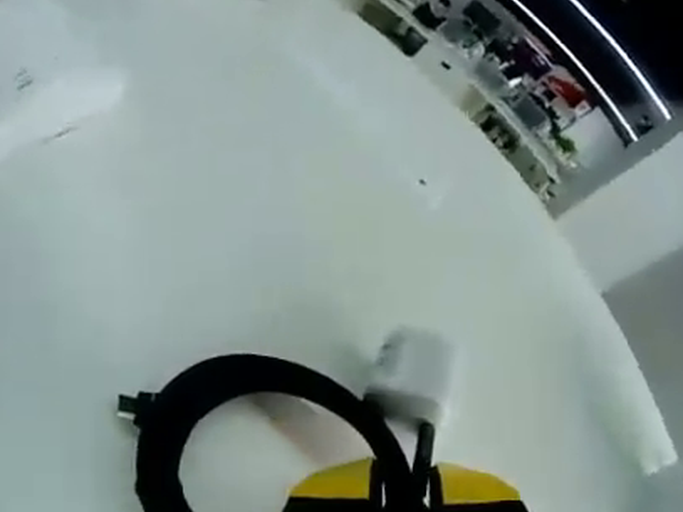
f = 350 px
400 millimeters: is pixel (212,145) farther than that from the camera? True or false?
False.
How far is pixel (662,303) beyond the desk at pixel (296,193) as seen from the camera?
1649 millimeters.
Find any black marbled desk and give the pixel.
Not in view.
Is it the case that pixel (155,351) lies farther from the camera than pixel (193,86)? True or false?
False.
